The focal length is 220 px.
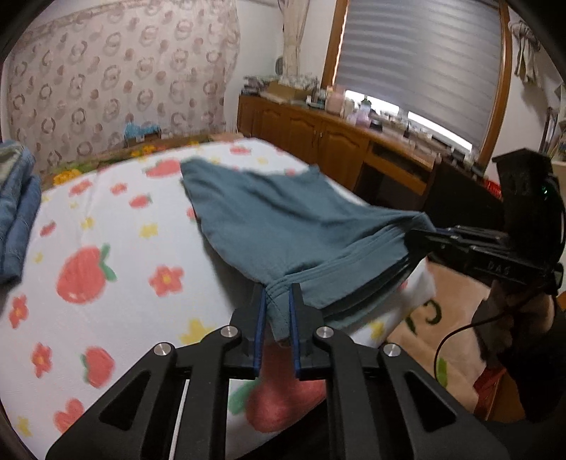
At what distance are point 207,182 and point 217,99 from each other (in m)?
1.974

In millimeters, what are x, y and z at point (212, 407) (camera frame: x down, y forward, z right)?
(45, 44, -17)

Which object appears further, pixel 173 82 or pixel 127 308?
pixel 173 82

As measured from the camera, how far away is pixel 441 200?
742mm

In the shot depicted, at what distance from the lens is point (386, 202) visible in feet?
4.777

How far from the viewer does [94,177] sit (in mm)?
301

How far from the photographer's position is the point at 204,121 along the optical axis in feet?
5.932

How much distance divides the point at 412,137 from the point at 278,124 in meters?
1.071

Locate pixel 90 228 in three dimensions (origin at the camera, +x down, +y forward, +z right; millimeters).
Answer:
(-14, 212, -249)

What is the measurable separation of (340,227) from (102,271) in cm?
26.2

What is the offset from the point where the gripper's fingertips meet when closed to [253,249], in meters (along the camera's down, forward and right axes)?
(-0.024, 0.071, -0.022)

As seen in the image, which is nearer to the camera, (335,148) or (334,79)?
(335,148)

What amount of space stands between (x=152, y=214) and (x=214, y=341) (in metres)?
0.238

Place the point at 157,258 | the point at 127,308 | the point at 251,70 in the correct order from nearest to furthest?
the point at 127,308, the point at 157,258, the point at 251,70

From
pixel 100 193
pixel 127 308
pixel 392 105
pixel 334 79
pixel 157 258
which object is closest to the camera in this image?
pixel 127 308

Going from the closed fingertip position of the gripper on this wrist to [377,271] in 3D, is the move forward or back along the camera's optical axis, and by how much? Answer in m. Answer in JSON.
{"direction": "forward", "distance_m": 0.038}

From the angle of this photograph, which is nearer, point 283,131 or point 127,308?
point 127,308

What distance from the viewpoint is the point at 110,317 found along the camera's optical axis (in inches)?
5.59

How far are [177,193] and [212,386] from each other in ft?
0.971

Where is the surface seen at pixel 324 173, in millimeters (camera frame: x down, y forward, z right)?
(-466, 1497, 339)

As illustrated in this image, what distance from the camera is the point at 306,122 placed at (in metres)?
1.449

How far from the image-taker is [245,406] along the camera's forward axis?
119 millimetres

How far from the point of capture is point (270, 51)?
5.462ft

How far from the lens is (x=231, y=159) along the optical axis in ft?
1.344

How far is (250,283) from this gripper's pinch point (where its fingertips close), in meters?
0.076

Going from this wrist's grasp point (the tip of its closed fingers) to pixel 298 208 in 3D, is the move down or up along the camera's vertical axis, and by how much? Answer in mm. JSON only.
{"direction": "up", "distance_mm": 72}

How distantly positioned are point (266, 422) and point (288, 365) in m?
0.049
